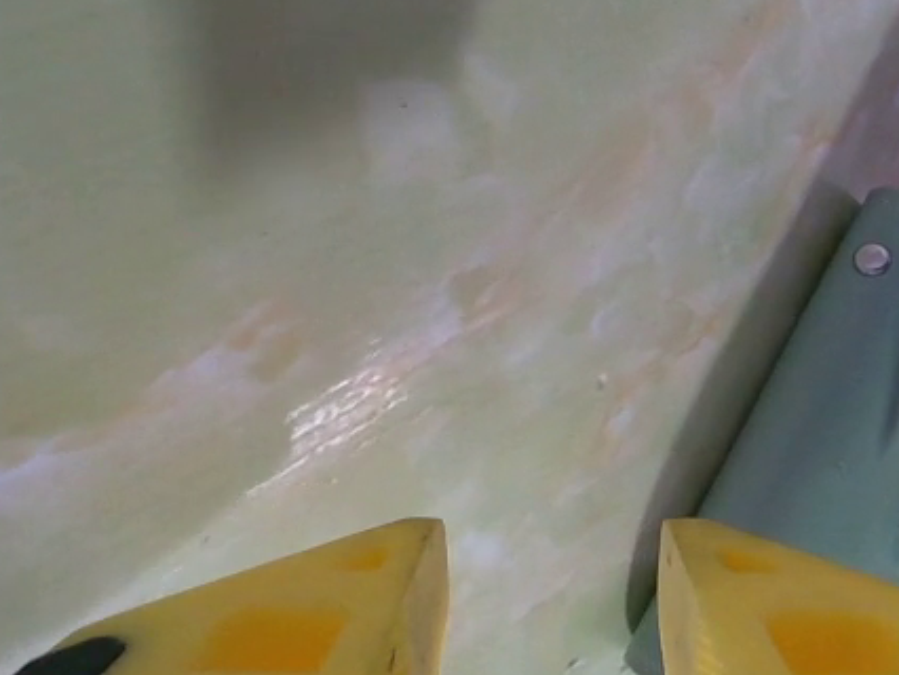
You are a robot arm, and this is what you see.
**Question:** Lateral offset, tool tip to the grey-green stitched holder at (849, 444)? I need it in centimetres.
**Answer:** right by 5.7 centimetres

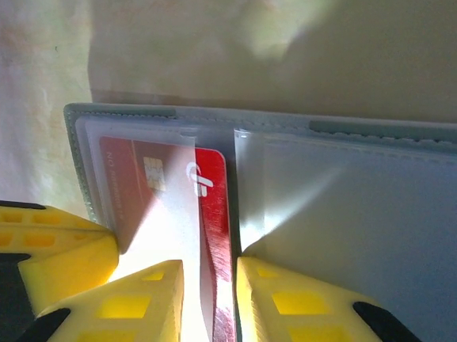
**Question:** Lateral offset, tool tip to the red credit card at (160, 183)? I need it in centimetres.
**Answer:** left by 1.6 centimetres

